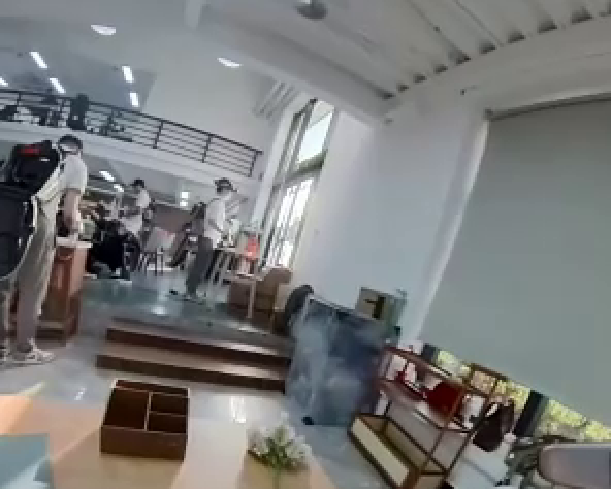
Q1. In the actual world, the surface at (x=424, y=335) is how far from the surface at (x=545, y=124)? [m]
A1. 1.606m

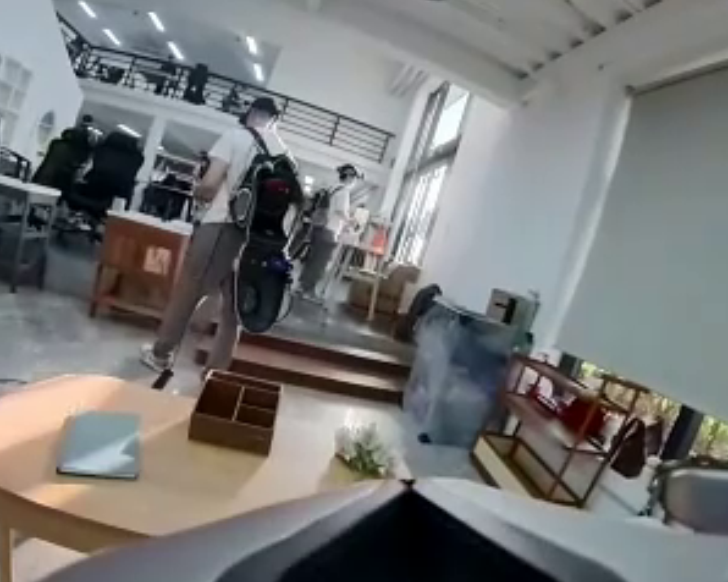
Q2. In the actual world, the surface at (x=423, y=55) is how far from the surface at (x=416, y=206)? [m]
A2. 2.132m

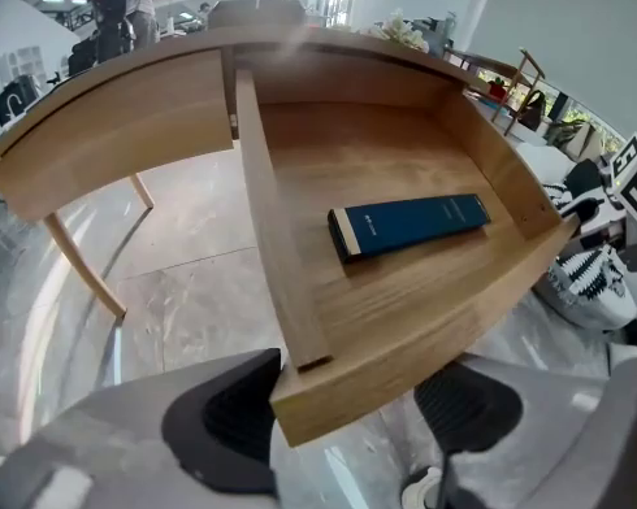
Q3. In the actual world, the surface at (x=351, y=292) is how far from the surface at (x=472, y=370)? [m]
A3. 0.093m

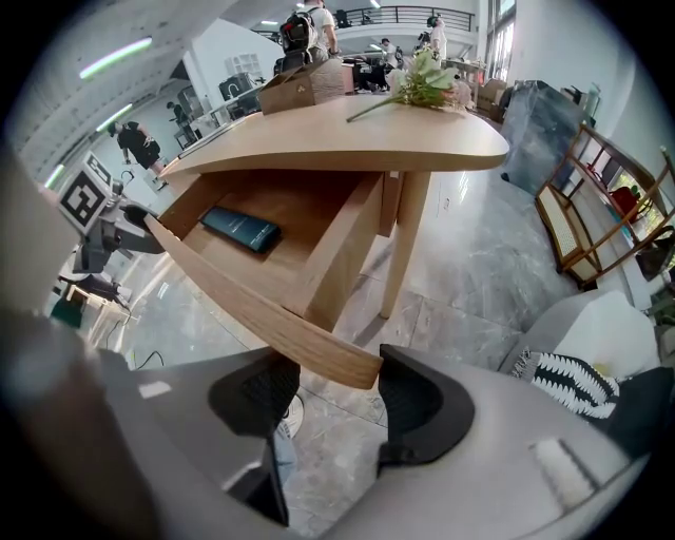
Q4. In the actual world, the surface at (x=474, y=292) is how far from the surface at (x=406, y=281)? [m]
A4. 0.249m

